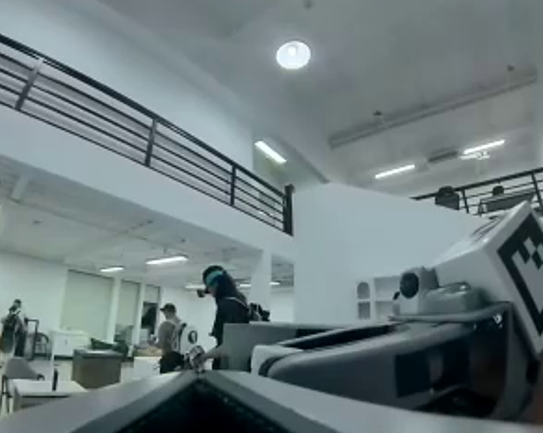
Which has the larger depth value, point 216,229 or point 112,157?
My answer is point 216,229.

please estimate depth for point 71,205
Close to 3.00 metres.

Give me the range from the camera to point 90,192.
2.37 metres, roughly.

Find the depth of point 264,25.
The depth is 4.43 metres.

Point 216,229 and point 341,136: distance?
Roughly 4.87 metres in a straight line.

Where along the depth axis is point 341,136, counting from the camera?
Looks like 7.22 metres.

